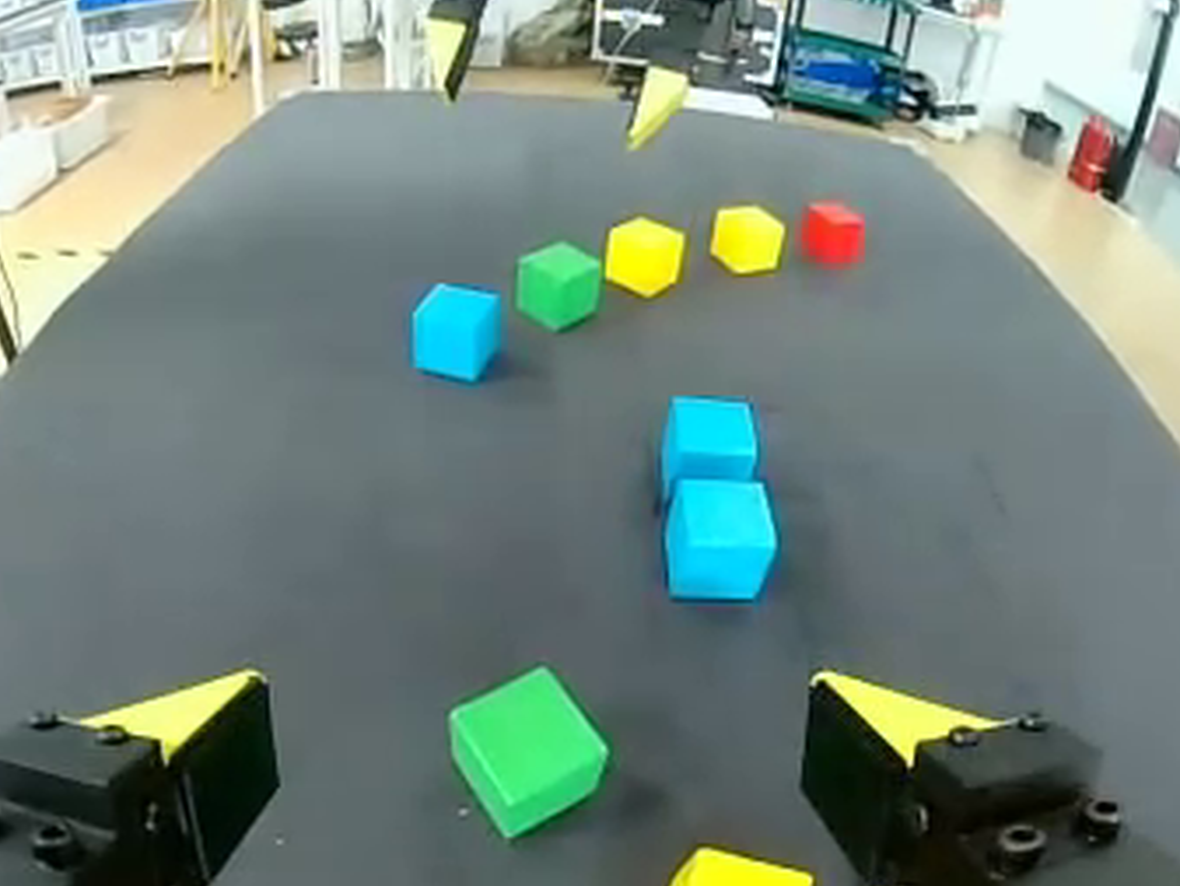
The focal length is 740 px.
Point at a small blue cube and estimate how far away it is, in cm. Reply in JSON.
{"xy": [719, 520], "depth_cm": 23.6}
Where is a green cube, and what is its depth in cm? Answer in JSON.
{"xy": [561, 278], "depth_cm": 35.3}
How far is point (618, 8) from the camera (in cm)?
337.9
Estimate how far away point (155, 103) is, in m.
3.19
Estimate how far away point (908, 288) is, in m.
0.44
